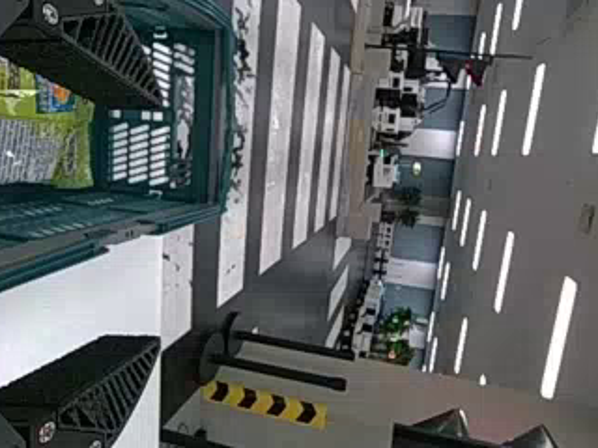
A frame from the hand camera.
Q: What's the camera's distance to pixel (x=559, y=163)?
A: approx. 4.357 metres
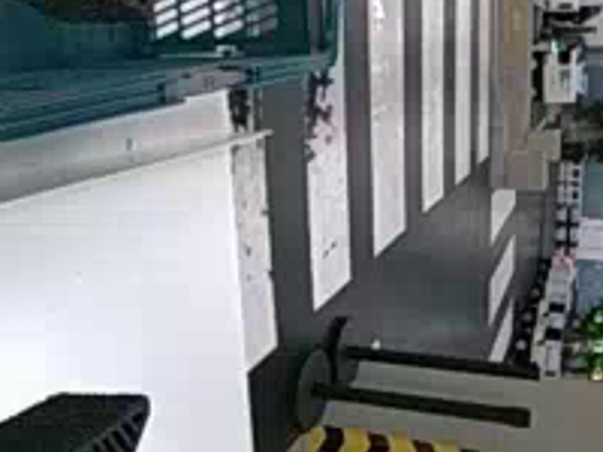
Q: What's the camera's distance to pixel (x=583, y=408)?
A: approx. 2.709 metres
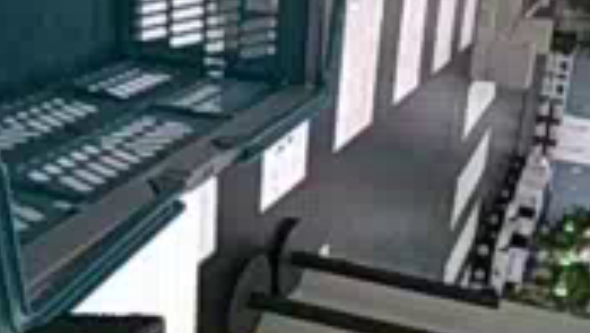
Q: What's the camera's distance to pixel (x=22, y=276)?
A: approx. 0.261 metres
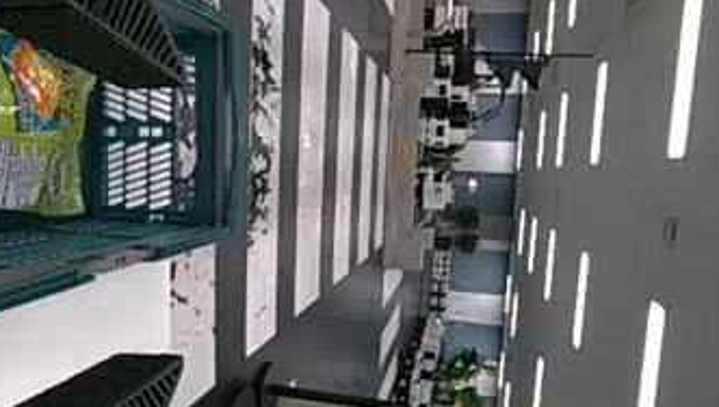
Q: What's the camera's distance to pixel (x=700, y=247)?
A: approx. 3.140 metres
